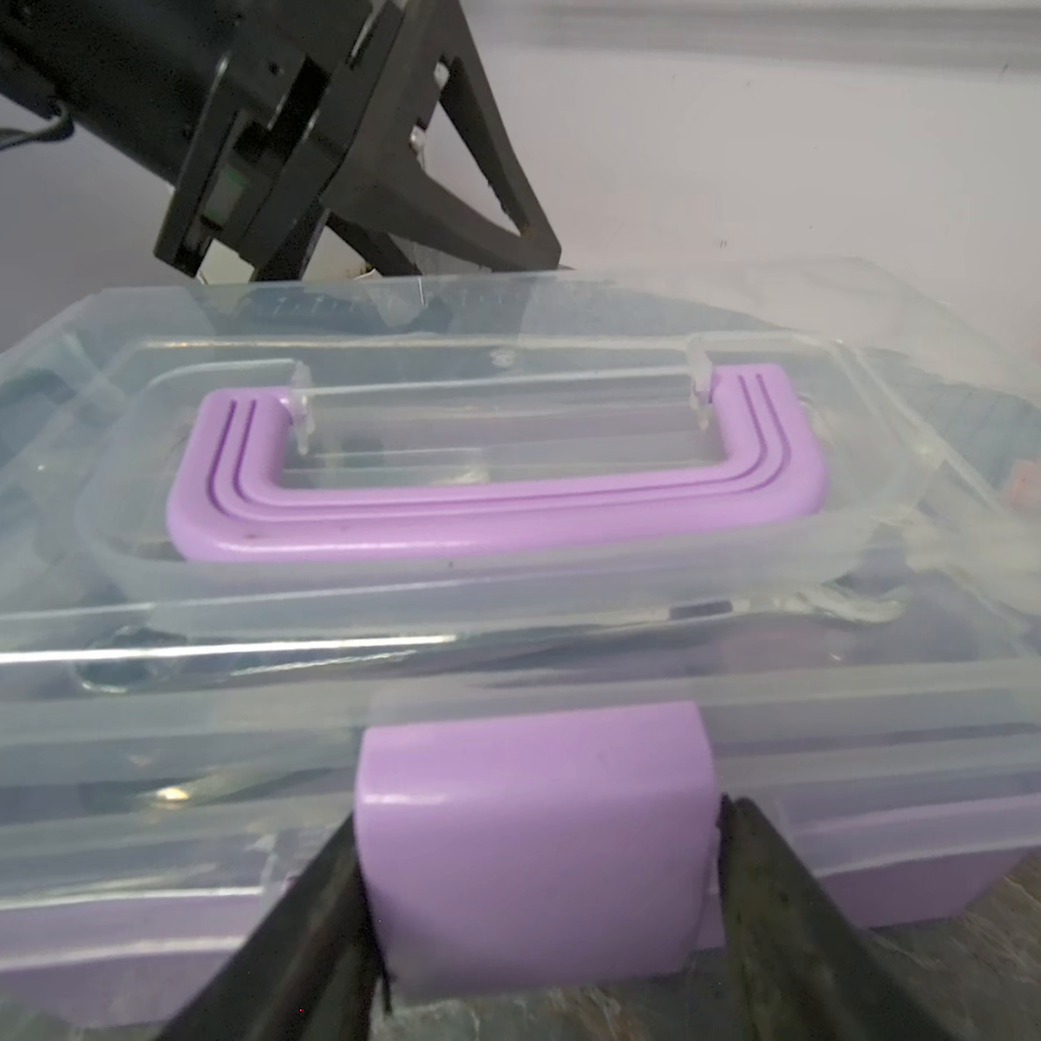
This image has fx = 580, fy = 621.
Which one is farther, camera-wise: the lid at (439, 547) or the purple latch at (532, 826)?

the lid

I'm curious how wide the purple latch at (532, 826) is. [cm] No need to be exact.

5 cm

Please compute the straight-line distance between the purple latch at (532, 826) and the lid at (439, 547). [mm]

42 mm

